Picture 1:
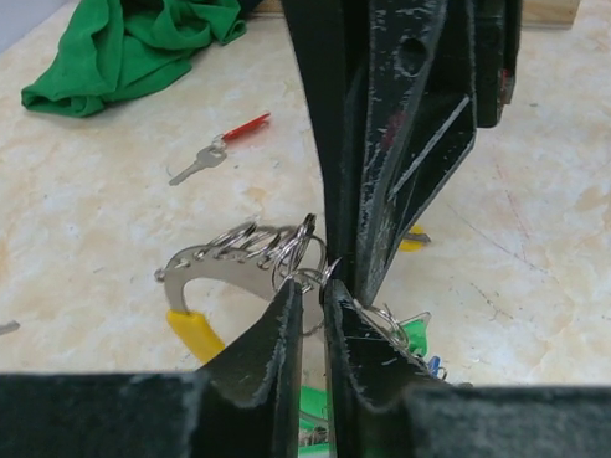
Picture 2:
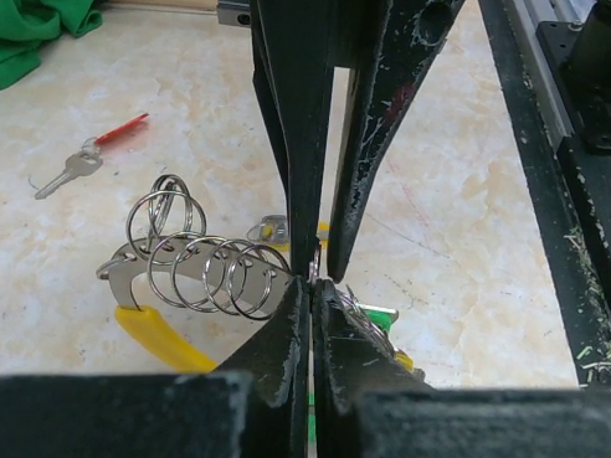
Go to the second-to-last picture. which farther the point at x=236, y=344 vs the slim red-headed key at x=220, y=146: the slim red-headed key at x=220, y=146
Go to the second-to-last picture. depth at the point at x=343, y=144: 14.3 cm
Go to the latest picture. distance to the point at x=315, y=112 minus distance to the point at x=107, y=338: -15.2 cm
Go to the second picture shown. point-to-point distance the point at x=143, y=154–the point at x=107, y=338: 15.2 cm
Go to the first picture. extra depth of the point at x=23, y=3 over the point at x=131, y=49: 15.8 cm
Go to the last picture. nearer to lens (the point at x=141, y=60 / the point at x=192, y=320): the point at x=192, y=320
